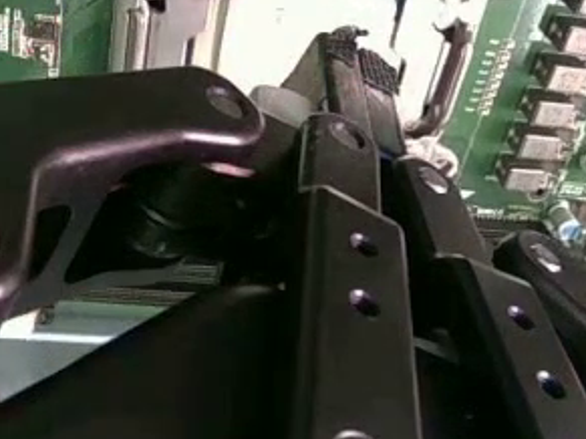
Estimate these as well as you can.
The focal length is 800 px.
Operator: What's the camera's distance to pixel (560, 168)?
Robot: 22.1 centimeters
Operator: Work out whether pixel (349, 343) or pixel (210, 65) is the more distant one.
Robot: Pixel (210, 65)
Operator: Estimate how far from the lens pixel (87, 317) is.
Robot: 23.1 centimeters
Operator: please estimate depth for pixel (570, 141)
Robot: 21.6 centimeters
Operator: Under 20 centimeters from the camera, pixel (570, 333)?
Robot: Yes
